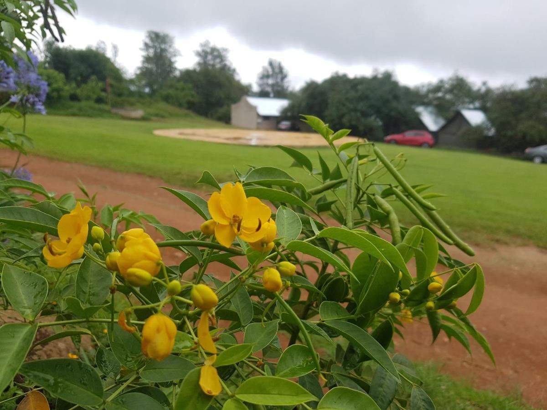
Q1. Estimate the distance that separates the yellow flower @ x=69, y=238 and the spot at x=250, y=223. Give it in millimetres. Tell me briefly.
A1. About 107 millimetres apart.

Q2. How far away does the green leaf @ x=272, y=391 sit from the point where this was shot, in millimetres? Tell me briefly.
A2. Roughly 299 millimetres.

Q3. What is the distance between the camera and the yellow flower @ x=69, y=238, in millimetres? Tell me briefly.
A3. Roughly 303 millimetres from the viewpoint.

Q4. Let me check the distance from the green leaf @ x=272, y=391 to the spot at x=140, y=278. Give it in millimetres. Tell me briefly.
A4. Straight line: 101 millimetres.

